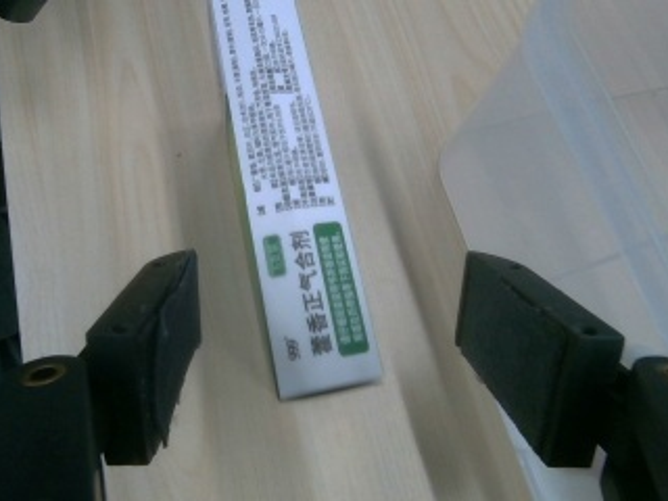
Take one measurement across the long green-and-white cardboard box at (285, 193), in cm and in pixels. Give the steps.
Real size: about 2.5 cm
Endpoints: (247, 200), (337, 184)
Size in the image = sqrt((337 - 247)^2 + (200 - 184)^2) = 91 px
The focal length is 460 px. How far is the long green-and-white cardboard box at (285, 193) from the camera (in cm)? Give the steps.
Depth = focal length * real size / size in the image = 460 * 2.5 / 91 = 12.6 cm
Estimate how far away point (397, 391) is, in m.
0.206
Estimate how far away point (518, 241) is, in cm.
19.0
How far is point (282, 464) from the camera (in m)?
0.194
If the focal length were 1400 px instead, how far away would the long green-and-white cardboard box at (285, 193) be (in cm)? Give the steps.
Depth = focal length * real size / size in the image = 1400 * 2.5 / 91 = 38.5 cm
